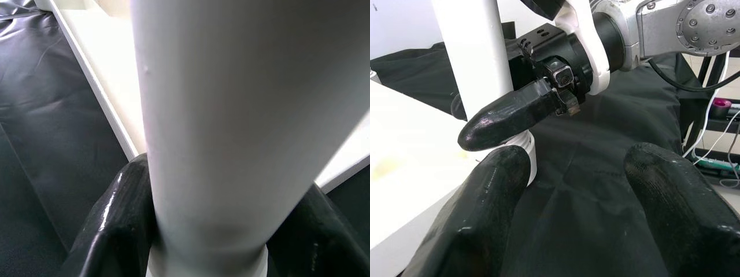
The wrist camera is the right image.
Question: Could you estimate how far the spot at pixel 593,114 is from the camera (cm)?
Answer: Roughly 29.3 centimeters.

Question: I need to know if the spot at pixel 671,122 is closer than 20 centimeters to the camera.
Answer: No.

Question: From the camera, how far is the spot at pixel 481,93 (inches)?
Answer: Estimated at 5.7 inches.

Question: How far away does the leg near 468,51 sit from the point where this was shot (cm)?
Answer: Around 13.5 centimeters.

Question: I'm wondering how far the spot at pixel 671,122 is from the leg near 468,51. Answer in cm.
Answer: About 22.8 centimeters, straight-line.

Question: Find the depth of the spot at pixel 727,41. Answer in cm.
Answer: Approximately 15.8 centimeters.

